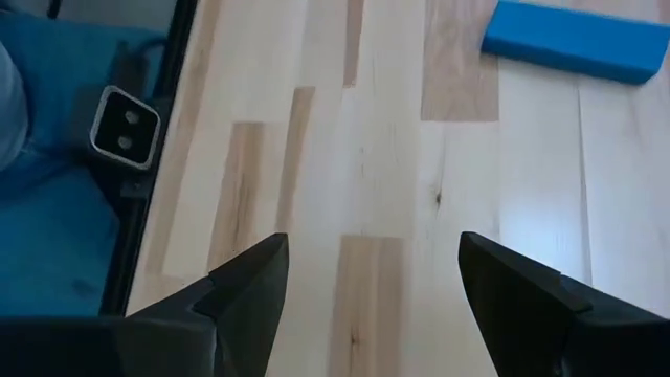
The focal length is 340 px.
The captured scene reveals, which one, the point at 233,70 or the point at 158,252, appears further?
the point at 233,70

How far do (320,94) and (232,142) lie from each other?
0.231 ft

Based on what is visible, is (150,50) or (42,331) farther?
(150,50)

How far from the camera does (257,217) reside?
0.723 ft

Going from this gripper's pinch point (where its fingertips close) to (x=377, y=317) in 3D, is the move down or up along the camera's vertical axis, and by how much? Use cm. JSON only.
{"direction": "down", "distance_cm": 5.3}

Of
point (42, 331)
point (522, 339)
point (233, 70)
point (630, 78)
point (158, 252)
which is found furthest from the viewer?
point (233, 70)

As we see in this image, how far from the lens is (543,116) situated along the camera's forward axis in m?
0.196

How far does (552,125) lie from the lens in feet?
0.634

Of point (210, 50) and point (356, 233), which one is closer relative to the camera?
point (356, 233)

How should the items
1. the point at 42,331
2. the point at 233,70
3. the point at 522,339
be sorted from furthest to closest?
the point at 233,70 → the point at 522,339 → the point at 42,331

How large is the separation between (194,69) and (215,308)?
0.819 feet

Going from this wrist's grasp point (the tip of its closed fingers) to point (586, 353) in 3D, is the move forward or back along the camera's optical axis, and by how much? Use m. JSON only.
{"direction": "back", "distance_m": 0.053}

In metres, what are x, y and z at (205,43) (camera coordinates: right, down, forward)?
(-0.106, -0.116, 0.267)

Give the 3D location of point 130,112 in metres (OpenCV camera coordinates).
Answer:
(-0.137, -0.051, 0.221)

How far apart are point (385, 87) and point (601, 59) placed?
4.71 inches

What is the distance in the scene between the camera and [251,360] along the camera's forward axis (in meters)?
0.076

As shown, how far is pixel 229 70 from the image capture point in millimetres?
255

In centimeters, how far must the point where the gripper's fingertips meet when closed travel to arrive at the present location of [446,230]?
9.7

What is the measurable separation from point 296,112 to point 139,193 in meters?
0.127

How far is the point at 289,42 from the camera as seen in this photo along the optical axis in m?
0.249

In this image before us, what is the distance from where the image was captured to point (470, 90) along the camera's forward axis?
20.9 cm

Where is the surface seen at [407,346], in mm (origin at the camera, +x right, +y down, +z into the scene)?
(37, 84, 182)

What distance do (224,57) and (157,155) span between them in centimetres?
9.0

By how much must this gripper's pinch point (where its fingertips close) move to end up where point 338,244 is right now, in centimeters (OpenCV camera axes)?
(-1.1, 1.4, 9.5)

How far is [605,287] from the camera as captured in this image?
168 mm

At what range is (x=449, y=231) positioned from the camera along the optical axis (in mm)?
191

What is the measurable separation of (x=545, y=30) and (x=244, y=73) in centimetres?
19.9
